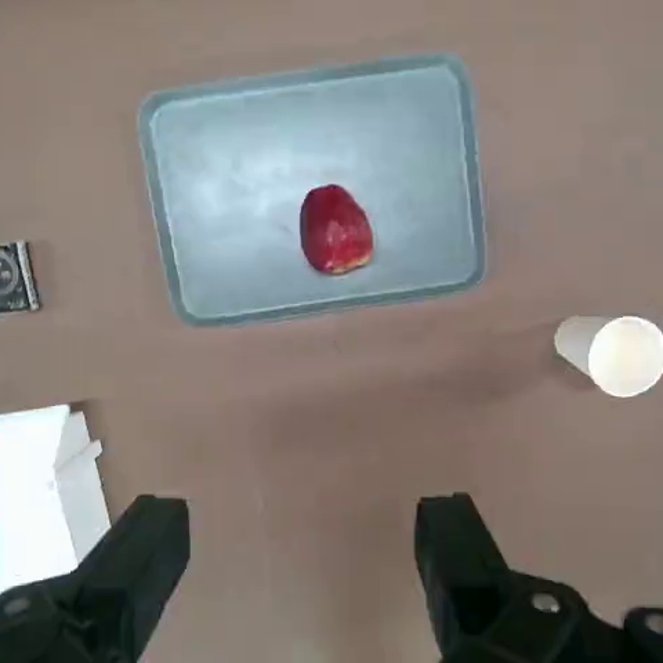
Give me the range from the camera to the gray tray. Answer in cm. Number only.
56.5

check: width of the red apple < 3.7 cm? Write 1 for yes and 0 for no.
0

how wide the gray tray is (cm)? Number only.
25.1

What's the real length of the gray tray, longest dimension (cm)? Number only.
35.4

